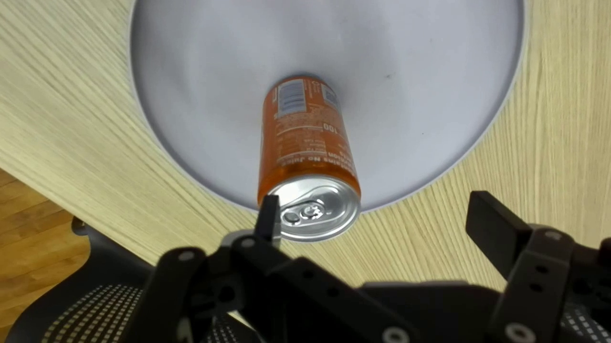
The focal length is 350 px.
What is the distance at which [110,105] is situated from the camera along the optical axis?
0.824ft

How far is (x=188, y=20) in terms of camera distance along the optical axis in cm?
21.4

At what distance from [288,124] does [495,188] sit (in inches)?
10.06

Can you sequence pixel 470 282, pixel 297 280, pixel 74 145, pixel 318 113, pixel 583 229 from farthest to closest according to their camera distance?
pixel 470 282, pixel 583 229, pixel 74 145, pixel 318 113, pixel 297 280

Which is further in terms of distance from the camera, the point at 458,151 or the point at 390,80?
the point at 458,151

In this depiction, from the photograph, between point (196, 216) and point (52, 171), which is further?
point (196, 216)

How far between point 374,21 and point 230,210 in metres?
0.208

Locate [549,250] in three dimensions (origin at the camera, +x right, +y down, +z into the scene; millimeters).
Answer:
(77, 25, 111)

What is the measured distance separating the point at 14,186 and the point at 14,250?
0.377m

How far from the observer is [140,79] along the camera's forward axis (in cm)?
22.6

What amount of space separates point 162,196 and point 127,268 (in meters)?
0.574

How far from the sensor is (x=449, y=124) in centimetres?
28.6

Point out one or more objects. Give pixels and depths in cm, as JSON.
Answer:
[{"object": "orange can", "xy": [306, 134], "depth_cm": 19.0}, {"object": "plate", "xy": [205, 86], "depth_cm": 24.4}]

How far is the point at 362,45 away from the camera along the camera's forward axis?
0.237 m

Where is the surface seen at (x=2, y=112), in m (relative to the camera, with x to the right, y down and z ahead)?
(-0.215, -0.043, 0.247)

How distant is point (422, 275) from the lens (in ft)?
1.473

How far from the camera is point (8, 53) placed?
222mm

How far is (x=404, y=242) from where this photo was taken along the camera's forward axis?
397mm
